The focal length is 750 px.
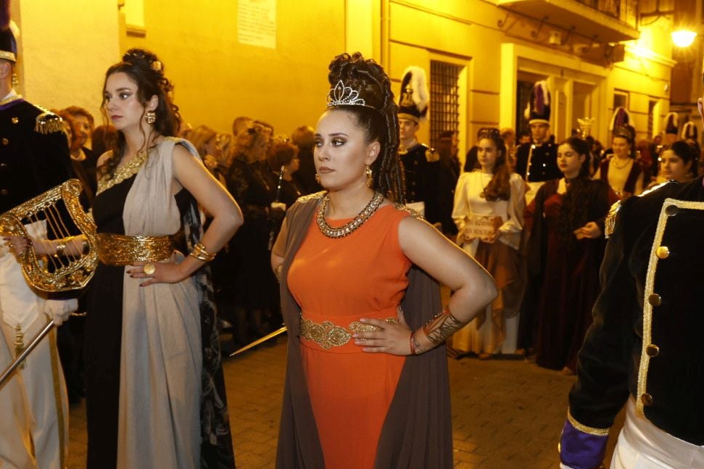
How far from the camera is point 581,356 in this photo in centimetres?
222

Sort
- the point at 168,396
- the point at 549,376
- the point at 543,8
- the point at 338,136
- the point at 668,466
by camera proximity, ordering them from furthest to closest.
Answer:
the point at 543,8, the point at 549,376, the point at 168,396, the point at 338,136, the point at 668,466

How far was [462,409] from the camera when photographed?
5.65 m

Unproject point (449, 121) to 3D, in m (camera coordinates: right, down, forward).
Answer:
(1.79, -2.09, 14.17)

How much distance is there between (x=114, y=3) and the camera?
7.29 m

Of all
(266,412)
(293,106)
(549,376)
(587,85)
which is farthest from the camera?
(587,85)

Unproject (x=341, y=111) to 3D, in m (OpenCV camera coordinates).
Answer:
(-0.04, -0.42, 2.57)

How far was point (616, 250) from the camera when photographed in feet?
7.05

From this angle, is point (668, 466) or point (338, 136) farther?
point (338, 136)

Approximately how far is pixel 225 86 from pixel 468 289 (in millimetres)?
7315

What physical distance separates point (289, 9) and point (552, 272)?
5.46 metres

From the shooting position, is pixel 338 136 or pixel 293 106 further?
pixel 293 106

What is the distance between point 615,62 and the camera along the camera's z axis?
2250 cm

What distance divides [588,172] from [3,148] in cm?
493

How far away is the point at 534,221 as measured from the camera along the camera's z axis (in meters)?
7.14

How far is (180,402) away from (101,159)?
3.96 feet

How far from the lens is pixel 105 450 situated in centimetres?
330

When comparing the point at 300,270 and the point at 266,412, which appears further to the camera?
the point at 266,412

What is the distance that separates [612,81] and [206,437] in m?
21.3

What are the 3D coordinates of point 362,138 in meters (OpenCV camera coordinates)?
(0.03, -0.33, 2.58)

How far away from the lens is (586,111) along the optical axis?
2086cm

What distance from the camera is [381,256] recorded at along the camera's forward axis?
254cm

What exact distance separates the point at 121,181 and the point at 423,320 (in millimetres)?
1501
